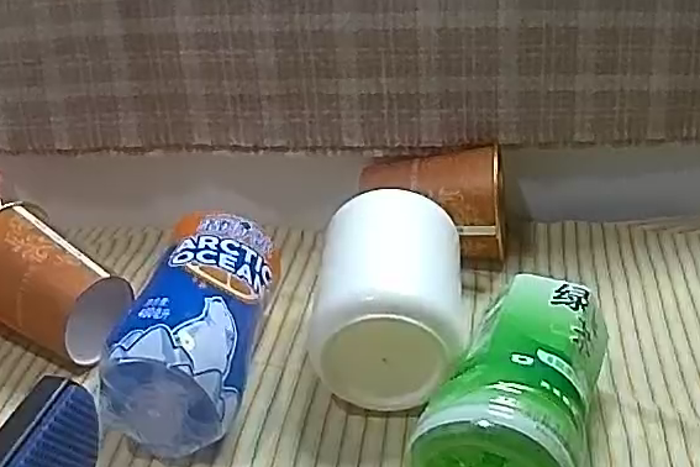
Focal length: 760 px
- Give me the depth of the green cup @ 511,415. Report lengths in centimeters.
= 25.5
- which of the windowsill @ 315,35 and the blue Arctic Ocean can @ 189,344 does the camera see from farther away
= windowsill
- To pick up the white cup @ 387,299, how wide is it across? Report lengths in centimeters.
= 7.0
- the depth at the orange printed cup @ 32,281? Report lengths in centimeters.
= 35.5
